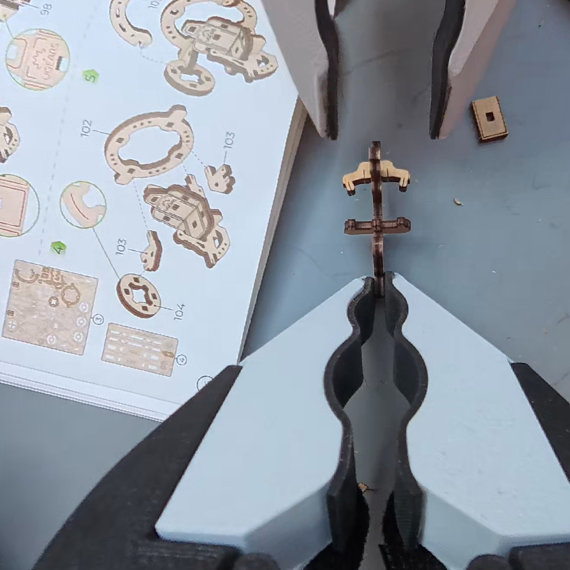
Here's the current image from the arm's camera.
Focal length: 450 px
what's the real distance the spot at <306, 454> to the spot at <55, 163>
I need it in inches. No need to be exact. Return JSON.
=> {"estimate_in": 5}
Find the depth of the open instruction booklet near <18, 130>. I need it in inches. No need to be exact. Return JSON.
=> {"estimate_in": 7}
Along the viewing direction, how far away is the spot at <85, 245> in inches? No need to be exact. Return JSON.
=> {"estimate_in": 7}
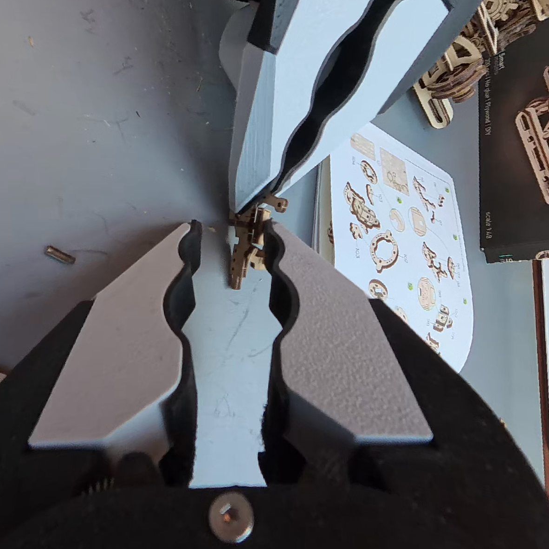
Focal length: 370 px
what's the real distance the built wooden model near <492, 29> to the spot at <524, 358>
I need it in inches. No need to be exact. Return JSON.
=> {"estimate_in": 11}
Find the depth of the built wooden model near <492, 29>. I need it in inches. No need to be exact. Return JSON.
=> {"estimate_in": 9}
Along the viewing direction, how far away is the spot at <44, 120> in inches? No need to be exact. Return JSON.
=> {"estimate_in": 5}
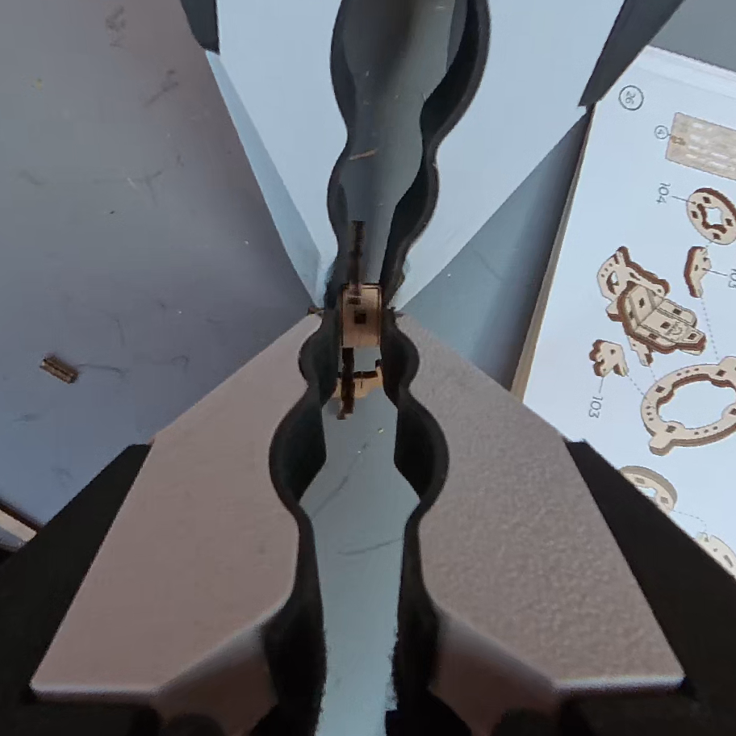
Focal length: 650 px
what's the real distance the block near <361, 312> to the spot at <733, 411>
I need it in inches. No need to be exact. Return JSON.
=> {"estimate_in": 4}
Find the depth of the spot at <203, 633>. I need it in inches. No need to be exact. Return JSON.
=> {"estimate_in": 3}
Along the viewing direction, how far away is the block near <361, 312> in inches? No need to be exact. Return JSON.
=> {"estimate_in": 6}
